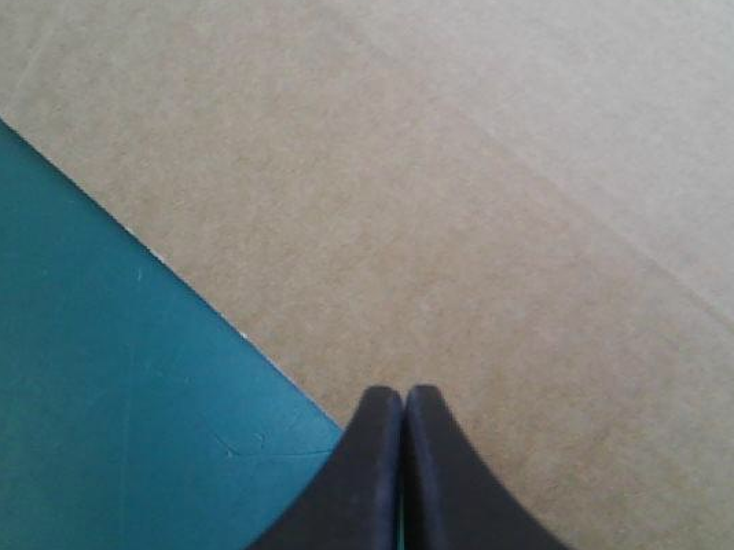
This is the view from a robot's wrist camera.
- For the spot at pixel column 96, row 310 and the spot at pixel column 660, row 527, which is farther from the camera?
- The spot at pixel column 96, row 310, it's more distant.
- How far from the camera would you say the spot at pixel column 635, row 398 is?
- 19.8 cm, roughly.
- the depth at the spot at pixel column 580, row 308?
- It's 20.5 cm away.
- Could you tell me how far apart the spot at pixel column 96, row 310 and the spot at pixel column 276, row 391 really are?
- About 6.5 cm.
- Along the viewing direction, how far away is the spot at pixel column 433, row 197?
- Close to 22.3 cm.
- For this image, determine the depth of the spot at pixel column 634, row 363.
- It's 20.0 cm away.
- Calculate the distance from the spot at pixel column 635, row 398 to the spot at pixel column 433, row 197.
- Roughly 8.7 cm.
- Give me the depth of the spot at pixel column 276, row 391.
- Depth: 21.3 cm.
